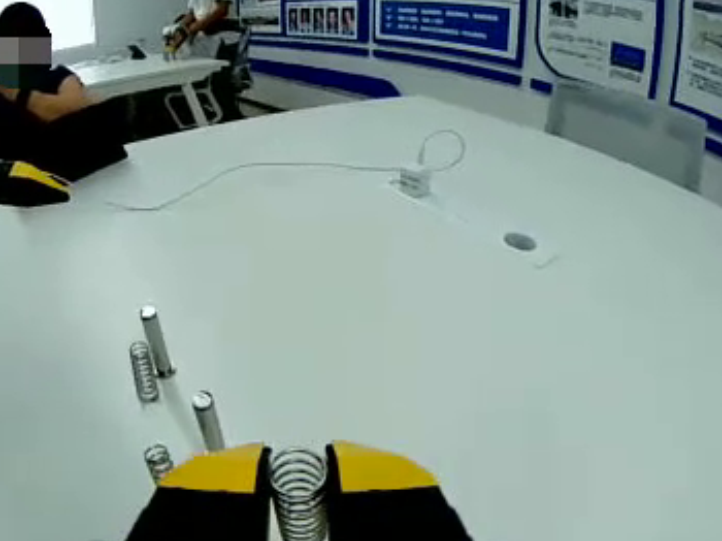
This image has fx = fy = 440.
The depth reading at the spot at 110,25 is 131.6 inches.
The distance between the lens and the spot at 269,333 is 13.3 inches.
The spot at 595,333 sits 14.0 inches from the camera.
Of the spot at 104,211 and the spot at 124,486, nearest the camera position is the spot at 124,486.
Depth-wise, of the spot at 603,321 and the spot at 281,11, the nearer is the spot at 603,321.
